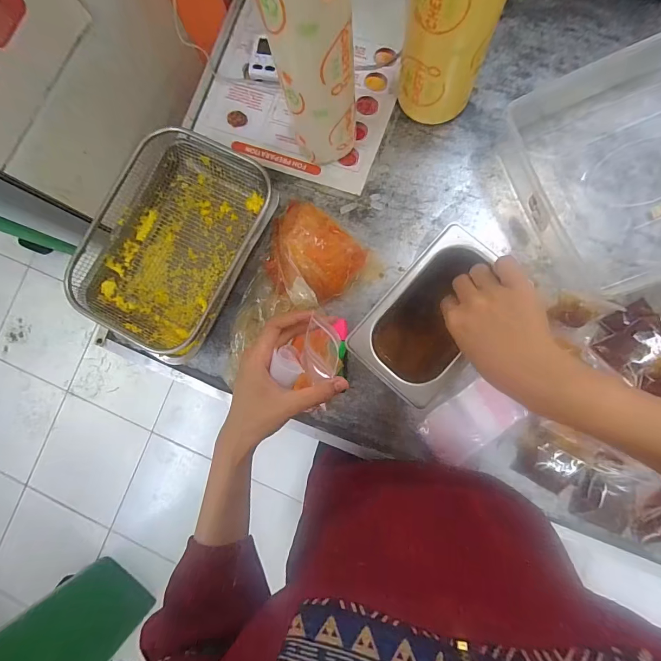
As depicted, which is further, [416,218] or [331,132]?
[416,218]

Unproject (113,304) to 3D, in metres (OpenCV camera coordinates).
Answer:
(-0.320, -0.039, 0.515)

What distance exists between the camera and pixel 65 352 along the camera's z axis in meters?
1.39

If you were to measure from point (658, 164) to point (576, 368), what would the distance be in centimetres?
44.2

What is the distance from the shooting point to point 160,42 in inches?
27.54

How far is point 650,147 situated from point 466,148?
250mm

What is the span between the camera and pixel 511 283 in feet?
0.92

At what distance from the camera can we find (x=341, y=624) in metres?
0.17

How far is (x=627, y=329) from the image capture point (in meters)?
0.46

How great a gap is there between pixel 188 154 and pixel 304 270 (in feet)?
0.85

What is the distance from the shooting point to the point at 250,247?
0.49 metres

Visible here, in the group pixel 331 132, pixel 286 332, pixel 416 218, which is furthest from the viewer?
pixel 416 218

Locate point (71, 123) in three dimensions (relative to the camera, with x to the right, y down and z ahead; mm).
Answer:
(-463, -371, 626)

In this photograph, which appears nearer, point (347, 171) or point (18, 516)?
point (347, 171)

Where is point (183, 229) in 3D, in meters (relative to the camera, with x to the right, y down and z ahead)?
(-0.224, -0.154, 0.534)

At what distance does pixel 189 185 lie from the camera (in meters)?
0.54

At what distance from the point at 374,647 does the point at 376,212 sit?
1.595 feet

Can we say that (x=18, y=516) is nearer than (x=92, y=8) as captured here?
No

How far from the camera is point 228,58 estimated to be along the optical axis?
0.56 metres

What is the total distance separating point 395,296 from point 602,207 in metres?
0.35

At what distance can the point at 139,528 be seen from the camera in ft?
4.50

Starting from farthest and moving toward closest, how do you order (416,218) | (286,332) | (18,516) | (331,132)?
1. (18,516)
2. (416,218)
3. (331,132)
4. (286,332)

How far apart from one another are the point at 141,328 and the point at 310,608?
43.5cm
